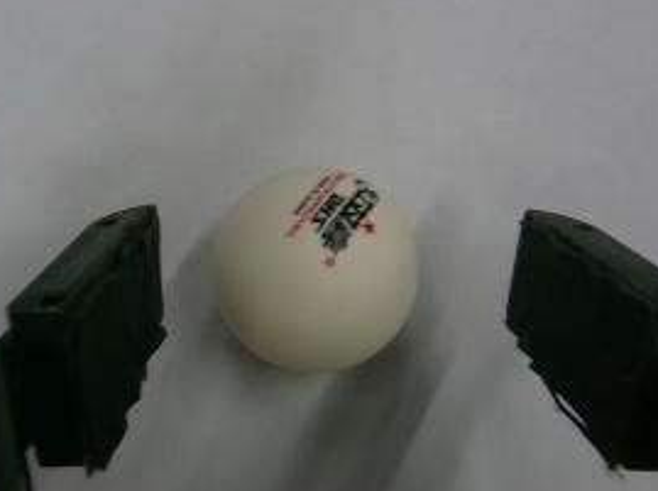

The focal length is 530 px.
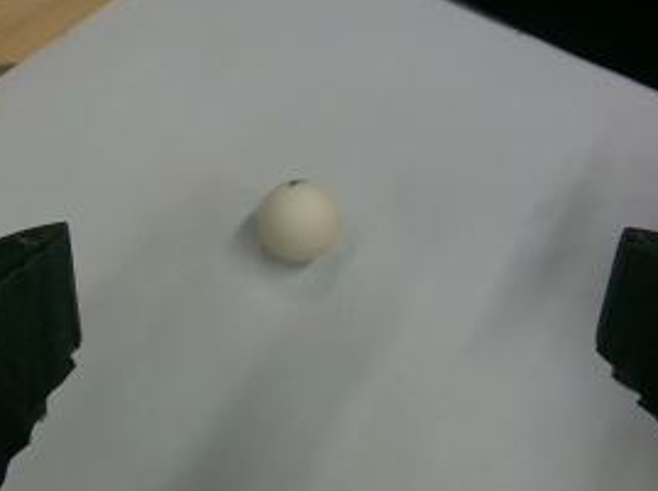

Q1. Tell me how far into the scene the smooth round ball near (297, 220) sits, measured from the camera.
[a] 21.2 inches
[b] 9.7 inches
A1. [b] 9.7 inches

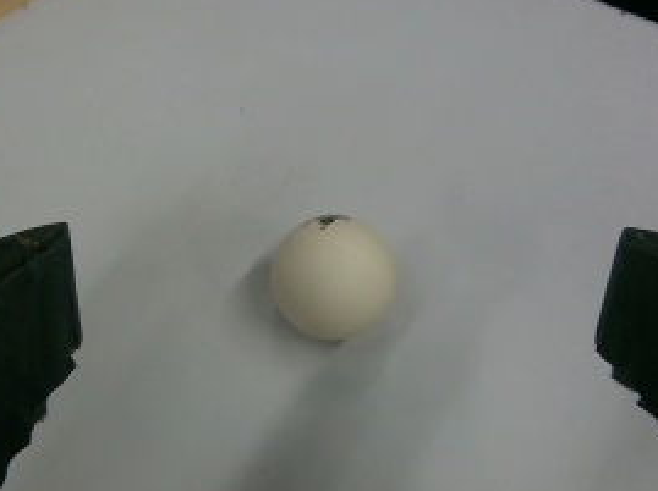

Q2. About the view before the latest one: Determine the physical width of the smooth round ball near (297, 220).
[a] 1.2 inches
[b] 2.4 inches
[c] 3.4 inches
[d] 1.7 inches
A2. [d] 1.7 inches

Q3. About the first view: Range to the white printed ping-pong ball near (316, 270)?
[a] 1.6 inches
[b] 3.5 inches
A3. [b] 3.5 inches

